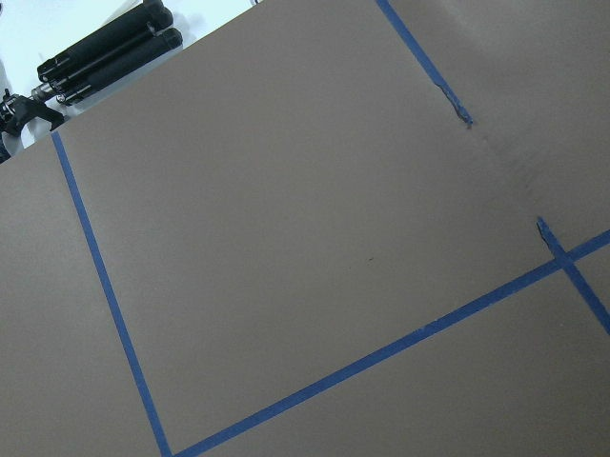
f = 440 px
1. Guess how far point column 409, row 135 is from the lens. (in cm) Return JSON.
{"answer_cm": 43.4}
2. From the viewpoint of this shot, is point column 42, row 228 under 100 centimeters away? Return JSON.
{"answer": true}
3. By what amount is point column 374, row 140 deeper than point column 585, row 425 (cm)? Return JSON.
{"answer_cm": 9.1}
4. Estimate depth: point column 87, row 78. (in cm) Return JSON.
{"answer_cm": 61.8}
